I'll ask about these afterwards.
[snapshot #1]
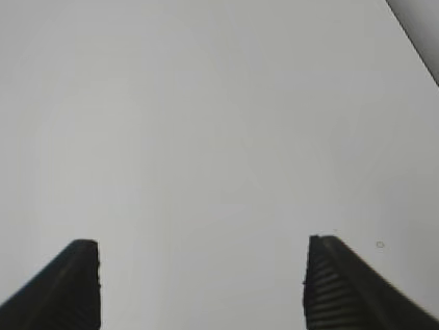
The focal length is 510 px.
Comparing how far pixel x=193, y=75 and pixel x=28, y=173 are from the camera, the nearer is pixel x=28, y=173.
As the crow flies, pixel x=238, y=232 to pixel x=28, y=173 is 18.6 cm.
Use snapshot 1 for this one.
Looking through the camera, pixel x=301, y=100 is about 50.2 cm away.
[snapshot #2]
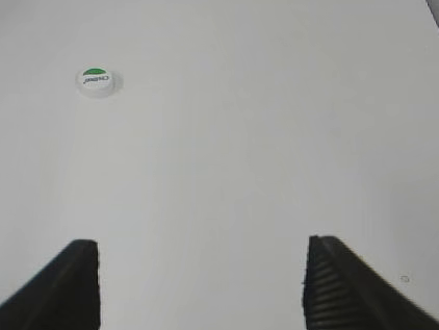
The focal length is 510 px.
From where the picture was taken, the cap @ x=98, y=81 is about 49.4 cm away.
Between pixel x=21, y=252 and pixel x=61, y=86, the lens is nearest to pixel x=21, y=252.
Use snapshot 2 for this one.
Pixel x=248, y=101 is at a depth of 51.4 cm.
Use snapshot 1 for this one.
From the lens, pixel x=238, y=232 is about 40.6 cm away.
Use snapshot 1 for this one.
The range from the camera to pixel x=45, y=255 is 38.5 cm.
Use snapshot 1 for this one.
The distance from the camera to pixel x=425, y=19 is 56.0 cm.
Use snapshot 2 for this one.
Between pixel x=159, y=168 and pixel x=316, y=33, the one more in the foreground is pixel x=159, y=168.
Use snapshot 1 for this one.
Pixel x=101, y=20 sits 57.6 cm from the camera.
